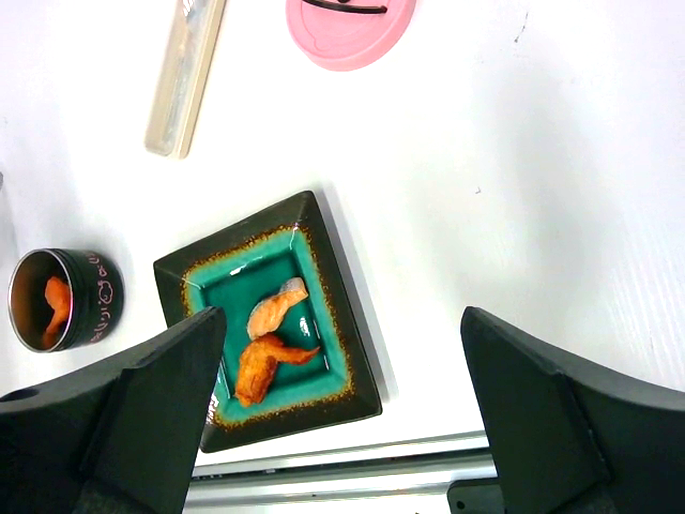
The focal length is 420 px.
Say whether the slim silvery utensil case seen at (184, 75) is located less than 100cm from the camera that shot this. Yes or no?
yes
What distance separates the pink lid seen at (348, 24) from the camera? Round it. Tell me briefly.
Estimated at 36cm.
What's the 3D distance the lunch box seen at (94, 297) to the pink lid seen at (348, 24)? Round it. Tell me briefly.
About 39cm apart.
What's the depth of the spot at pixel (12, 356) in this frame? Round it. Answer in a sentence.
The camera is 59cm from the spot at pixel (12, 356).
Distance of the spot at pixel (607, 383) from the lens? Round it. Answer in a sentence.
That's 8cm.
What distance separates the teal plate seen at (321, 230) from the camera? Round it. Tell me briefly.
Maybe 38cm.
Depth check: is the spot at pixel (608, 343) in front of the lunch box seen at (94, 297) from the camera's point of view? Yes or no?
yes
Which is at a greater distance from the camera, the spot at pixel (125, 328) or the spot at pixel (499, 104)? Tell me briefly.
The spot at pixel (125, 328), by depth.
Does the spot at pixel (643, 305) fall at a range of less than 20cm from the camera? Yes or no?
no
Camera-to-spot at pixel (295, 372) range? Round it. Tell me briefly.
39cm, roughly.
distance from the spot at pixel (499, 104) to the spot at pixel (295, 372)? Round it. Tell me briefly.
29cm or so.
